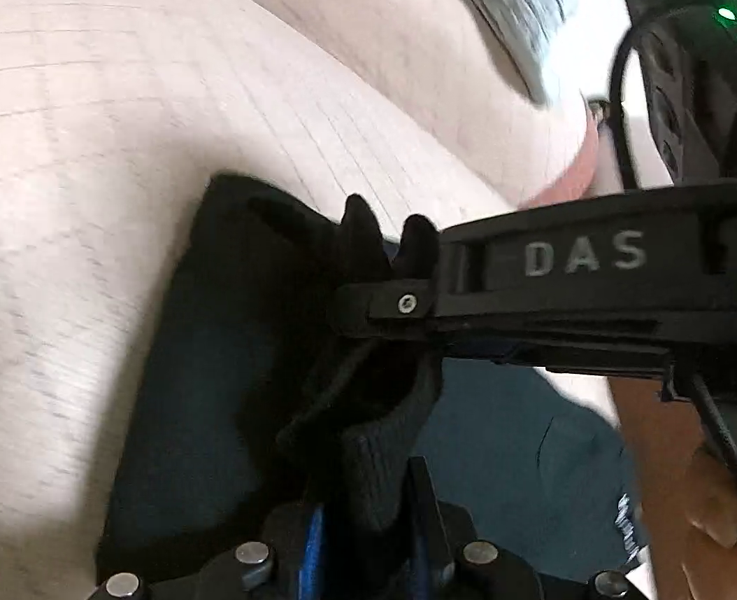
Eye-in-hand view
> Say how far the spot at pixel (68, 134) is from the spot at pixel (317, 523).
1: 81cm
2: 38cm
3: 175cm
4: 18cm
4
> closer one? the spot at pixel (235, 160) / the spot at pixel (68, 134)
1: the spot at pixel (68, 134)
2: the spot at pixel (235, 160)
1
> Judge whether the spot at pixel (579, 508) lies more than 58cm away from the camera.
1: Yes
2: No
2
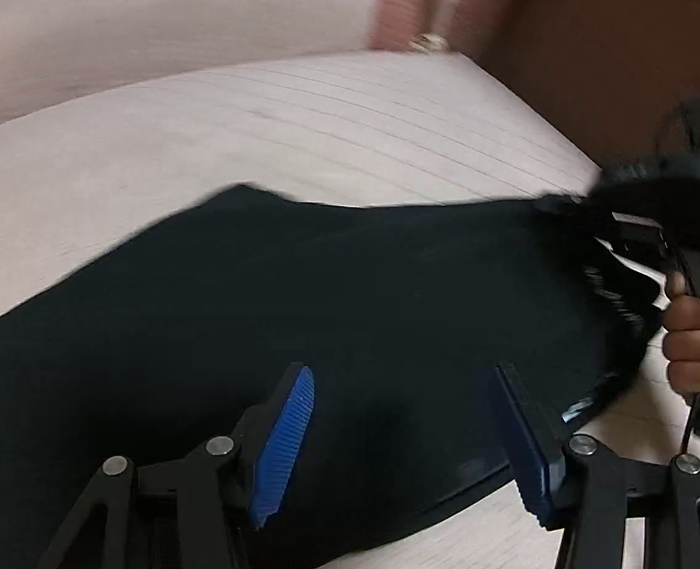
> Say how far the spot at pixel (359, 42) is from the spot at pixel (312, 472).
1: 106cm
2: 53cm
2
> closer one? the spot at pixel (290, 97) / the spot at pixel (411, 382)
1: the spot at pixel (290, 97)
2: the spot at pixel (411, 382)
2
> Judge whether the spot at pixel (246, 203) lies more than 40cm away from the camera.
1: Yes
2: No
2
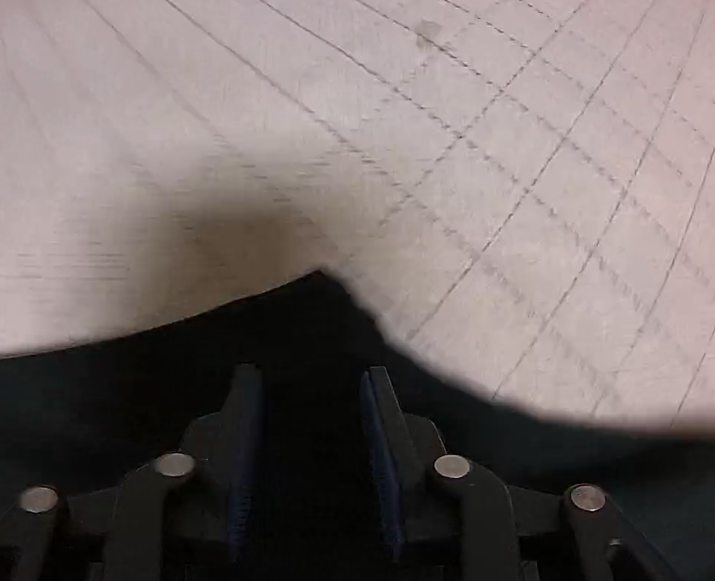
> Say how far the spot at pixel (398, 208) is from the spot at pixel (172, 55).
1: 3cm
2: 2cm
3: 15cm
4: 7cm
3
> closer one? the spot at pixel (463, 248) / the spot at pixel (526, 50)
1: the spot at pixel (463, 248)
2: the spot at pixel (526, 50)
1
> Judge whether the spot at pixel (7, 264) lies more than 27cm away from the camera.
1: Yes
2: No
2
